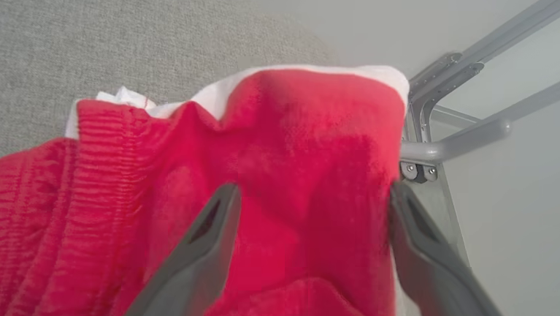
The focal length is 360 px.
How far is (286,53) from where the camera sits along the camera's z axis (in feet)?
0.836

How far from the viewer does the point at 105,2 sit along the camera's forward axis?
197mm

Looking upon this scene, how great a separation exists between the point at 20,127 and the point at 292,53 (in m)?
0.168

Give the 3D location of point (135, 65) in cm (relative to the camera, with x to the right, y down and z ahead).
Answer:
(-7.3, -4.7, 18.8)

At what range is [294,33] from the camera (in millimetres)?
271

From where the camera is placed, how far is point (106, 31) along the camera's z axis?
0.621 ft

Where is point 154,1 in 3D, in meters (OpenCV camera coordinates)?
(-0.073, -0.091, 0.215)

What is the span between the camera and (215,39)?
225 mm

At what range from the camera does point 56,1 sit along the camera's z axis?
0.602 feet

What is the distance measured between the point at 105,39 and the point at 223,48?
0.065 m

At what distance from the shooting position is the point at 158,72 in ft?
0.632

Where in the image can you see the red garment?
[60,221]

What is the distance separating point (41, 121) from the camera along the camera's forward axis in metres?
0.155
